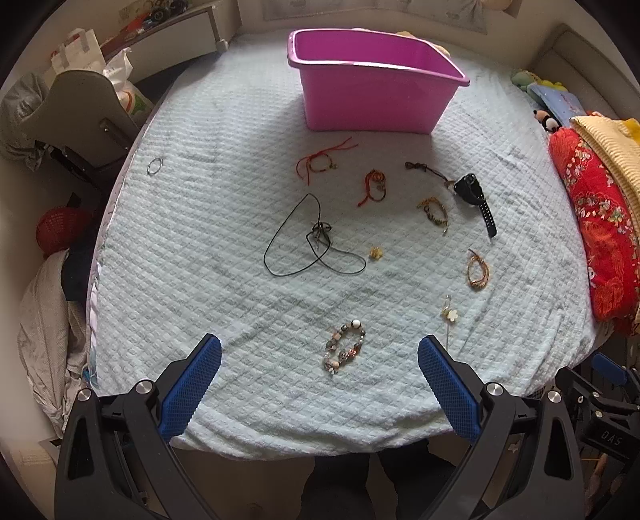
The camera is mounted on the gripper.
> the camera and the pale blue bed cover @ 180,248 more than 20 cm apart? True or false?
True
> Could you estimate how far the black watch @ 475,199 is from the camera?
Approx. 40.6 cm
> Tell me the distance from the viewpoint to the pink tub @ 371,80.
Approx. 34.0 cm
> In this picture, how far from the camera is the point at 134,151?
Approx. 51.2 cm
